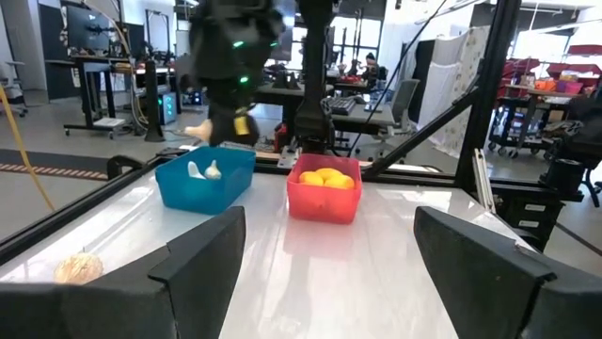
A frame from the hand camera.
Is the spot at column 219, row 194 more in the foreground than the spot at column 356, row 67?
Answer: Yes.
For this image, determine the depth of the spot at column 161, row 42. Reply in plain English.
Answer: Maybe 4.1 meters.
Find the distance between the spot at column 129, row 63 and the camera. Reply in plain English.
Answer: Around 3.4 meters.
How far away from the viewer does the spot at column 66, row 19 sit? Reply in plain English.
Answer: Roughly 3.0 meters from the viewpoint.
